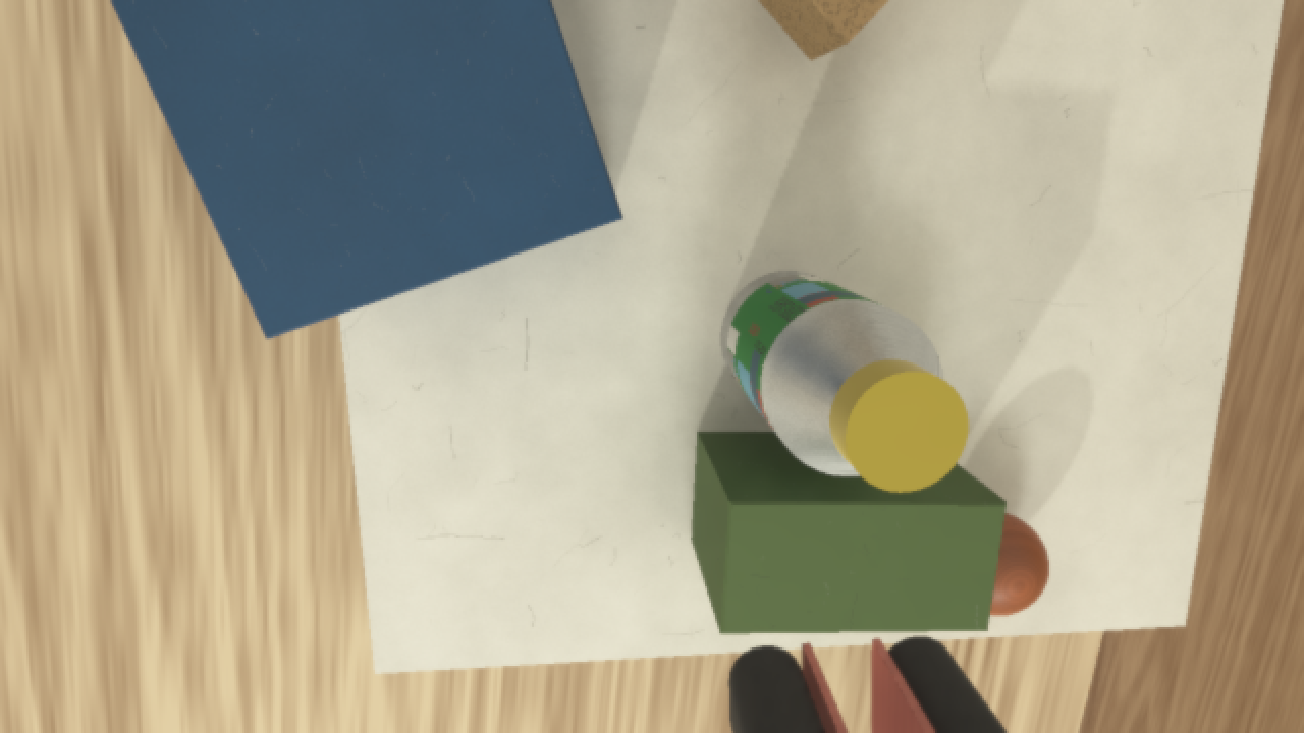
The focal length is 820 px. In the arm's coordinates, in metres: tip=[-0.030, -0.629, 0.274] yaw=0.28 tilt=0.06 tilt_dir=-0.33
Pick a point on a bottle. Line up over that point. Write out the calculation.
Bottle: at (844, 381)
Spot straight below the gripper: (666, 347)
Error right in the image: about 0.034 m
Error up in the image: about 0.011 m, ignoring height (the point only appears below the landing spot because of the viewpoint)
Image right, in the arm's axes = (cos(yaw), sin(yaw)) = (cos(0.28), sin(0.28)) = (0.961, 0.276)
Image up, in the arm's axes = (-sin(yaw), cos(yaw)) = (-0.276, 0.961)
Move = error right * image right + error up * image up = 0.034 * (0.961, 0.276) + 0.011 * (-0.276, 0.961) = (0.030, 0.020) m
New position = tip + move = (-0.030, -0.629) + (0.030, 0.020) = (0.000, -0.609) m
Distance to move = sqrt(0.030^2 + 0.020^2) = 0.036 m
Lined up before the move (within 0.02 m)? 0.036 >= 0.02, so no
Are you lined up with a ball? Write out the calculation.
Ball: at (1019, 569)
Spot straight below the gripper: (666, 347)
Error right in the image: about 0.121 m
Error up in the image: about -0.081 m
Image right, in the arm's axes = (cos(yaw), sin(yaw)) = (cos(0.28), sin(0.28)) = (0.961, 0.276)
Image up, in the arm's axes = (-sin(yaw), cos(yaw)) = (-0.276, 0.961)
Move = error right * image right + error up * image up = 0.121 * (0.961, 0.276) + (-0.081) * (-0.276, 0.961) = (0.139, -0.044) m
New position = tip + move = (-0.030, -0.629) + (0.139, -0.044) = (0.109, -0.673) m
Distance to move = sqrt(0.139^2 + (-0.044)^2) = 0.146 m
Lined up (within 0.02 m)? 0.146 >= 0.02, so no
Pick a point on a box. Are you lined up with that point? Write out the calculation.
Box: at (371, 139)
Spot straight below the gripper: (666, 347)
Error right in the image: about -0.079 m
Error up in the image: about 0.075 m
Image right, in the arm's axes = (cos(yaw), sin(yaw)) = (cos(0.28), sin(0.28)) = (0.961, 0.276)
Image up, in the arm's axes = (-sin(yaw), cos(yaw)) = (-0.276, 0.961)
Move = error right * image right + error up * image up = -0.079 * (0.961, 0.276) + 0.075 * (-0.276, 0.961) = (-0.097, 0.050) m
New position = tip + move = (-0.030, -0.629) + (-0.097, 0.050) = (-0.127, -0.579) m
Distance to move = sqrt((-0.097)^2 + 0.050^2) = 0.109 m
Lined up (within 0.02 m)? 0.109 >= 0.02, so no
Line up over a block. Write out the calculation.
Block: at (838, 544)
Spot straight below the gripper: (666, 347)
Error right in the image: about 0.044 m
Error up in the image: about -0.050 m
Image right, in the arm's axes = (cos(yaw), sin(yaw)) = (cos(0.28), sin(0.28)) = (0.961, 0.276)
Image up, in the arm's axes = (-sin(yaw), cos(yaw)) = (-0.276, 0.961)
Move = error right * image right + error up * image up = 0.044 * (0.961, 0.276) + (-0.050) * (-0.276, 0.961) = (0.056, -0.036) m
New position = tip + move = (-0.030, -0.629) + (0.056, -0.036) = (0.026, -0.665) m
Distance to move = sqrt(0.056^2 + (-0.036)^2) = 0.067 m
Lined up before the move (within 0.02 m)? 0.067 >= 0.02, so no
